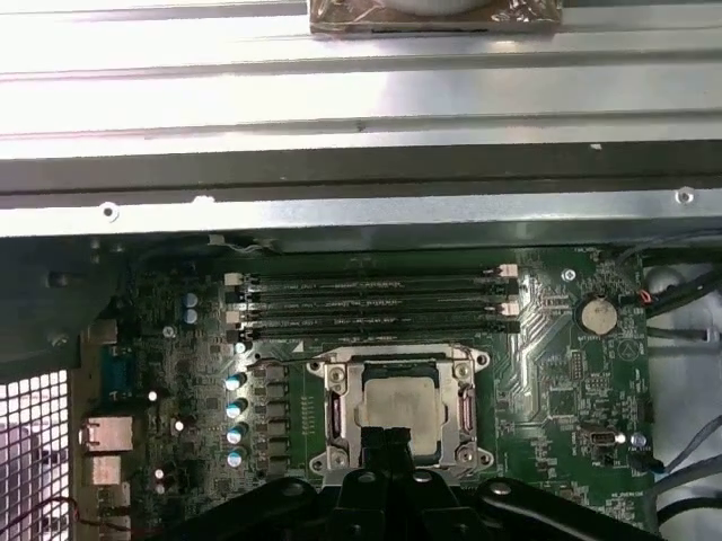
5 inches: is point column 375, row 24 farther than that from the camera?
Yes
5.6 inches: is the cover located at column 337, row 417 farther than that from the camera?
Yes
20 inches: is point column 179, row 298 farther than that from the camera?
No
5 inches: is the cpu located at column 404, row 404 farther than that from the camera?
Yes
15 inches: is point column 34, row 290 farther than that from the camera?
No
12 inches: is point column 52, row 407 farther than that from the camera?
No
